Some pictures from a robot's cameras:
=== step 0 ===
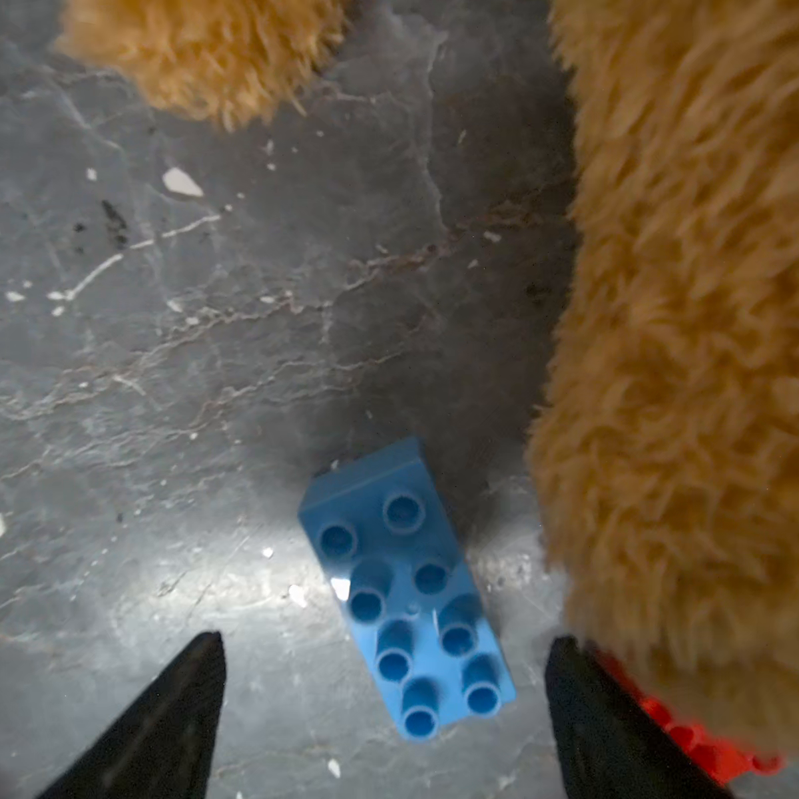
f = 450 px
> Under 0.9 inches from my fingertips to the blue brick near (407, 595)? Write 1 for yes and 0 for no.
1
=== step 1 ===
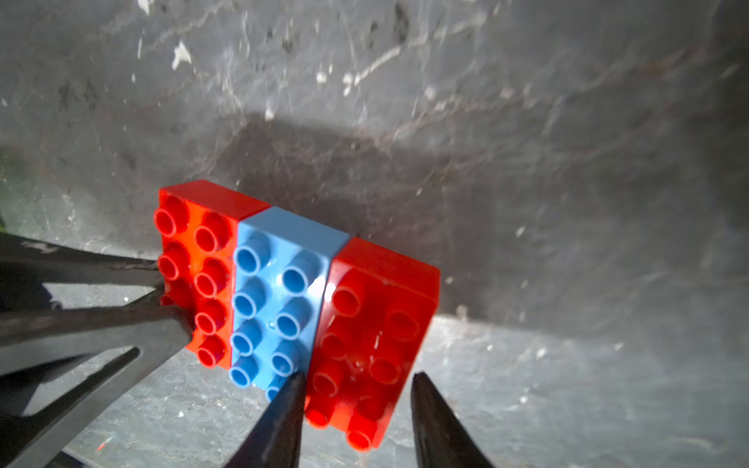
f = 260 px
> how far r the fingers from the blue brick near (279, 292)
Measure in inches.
1.7
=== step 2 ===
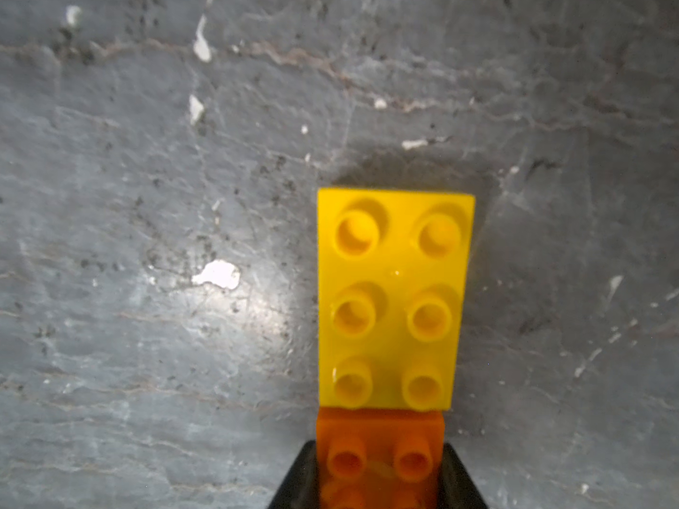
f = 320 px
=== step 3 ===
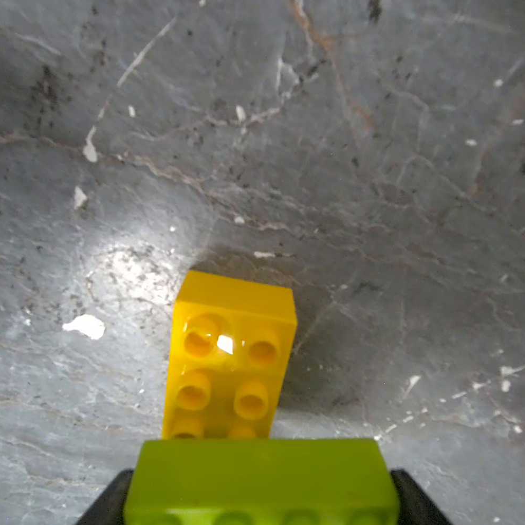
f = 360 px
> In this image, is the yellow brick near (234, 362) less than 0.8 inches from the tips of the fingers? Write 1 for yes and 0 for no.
0
